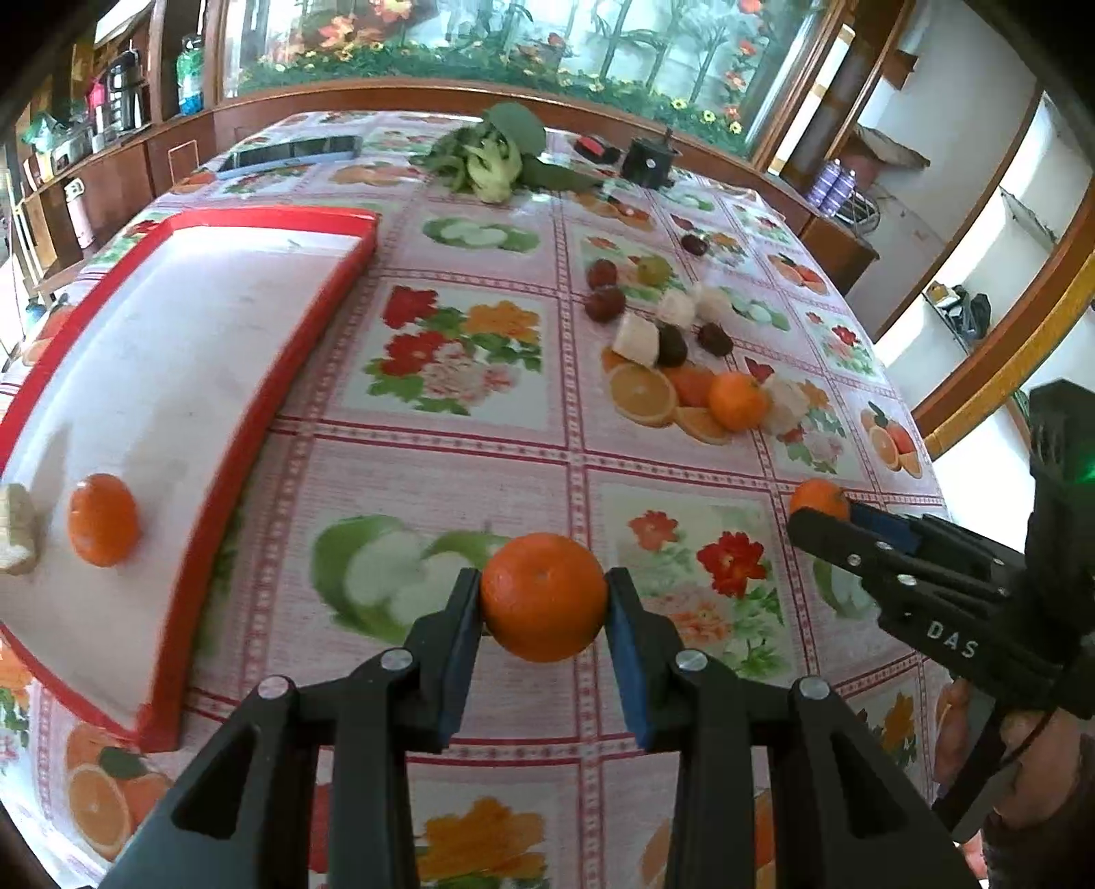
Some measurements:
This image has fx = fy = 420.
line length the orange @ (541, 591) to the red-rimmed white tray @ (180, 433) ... 177 mm
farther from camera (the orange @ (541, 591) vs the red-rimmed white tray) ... the red-rimmed white tray
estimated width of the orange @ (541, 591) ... 34 mm
